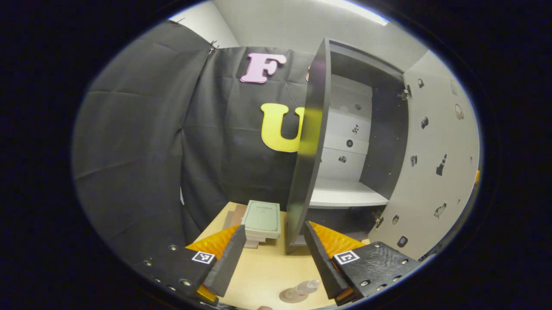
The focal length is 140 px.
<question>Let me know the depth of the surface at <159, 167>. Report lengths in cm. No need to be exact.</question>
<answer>56 cm</answer>
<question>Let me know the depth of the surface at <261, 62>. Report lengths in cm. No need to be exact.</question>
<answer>76 cm</answer>
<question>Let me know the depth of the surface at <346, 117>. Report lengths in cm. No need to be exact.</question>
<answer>61 cm</answer>
